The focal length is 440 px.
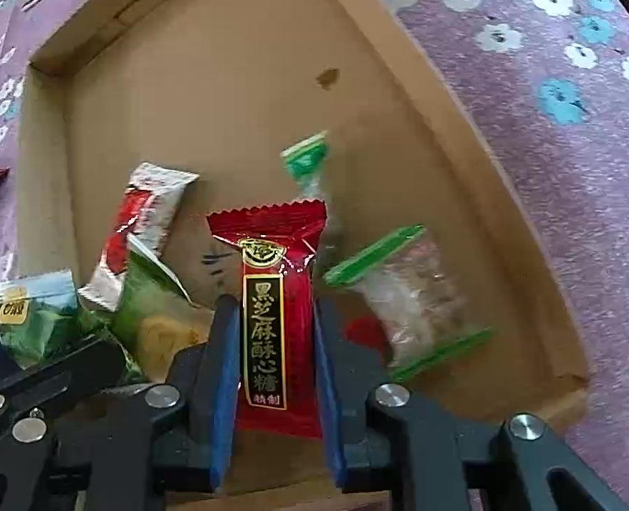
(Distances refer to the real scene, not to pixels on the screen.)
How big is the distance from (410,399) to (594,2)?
0.722ft

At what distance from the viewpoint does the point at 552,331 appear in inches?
4.80

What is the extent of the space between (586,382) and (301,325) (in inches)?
3.32

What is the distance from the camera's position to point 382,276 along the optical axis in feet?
0.471

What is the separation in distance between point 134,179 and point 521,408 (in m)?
0.197

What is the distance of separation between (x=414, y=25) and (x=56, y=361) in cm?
20.7

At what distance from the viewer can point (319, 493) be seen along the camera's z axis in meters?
0.129

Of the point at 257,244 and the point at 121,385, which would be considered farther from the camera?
the point at 121,385

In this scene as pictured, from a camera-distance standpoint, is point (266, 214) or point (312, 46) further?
point (312, 46)

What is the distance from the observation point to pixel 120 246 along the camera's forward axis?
0.610ft

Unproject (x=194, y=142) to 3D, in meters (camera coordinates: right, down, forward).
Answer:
(-0.060, -0.056, 0.210)

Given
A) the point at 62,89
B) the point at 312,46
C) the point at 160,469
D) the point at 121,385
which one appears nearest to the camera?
the point at 160,469

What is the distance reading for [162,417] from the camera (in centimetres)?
7.6

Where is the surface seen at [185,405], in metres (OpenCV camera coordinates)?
(-0.024, 0.030, 0.080)

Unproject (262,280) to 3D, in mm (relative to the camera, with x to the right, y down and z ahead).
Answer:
(-14, 7, 120)

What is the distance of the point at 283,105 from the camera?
19.6 centimetres

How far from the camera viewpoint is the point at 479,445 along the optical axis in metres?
0.073

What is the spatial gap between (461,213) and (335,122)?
6.7 cm

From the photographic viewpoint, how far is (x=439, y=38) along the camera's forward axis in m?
0.181

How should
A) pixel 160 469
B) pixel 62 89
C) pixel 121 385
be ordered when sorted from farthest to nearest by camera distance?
pixel 62 89 > pixel 121 385 > pixel 160 469

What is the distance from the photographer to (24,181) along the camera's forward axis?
215mm

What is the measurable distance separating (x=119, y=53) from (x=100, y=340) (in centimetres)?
21.4

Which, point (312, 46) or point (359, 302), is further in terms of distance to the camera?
point (312, 46)
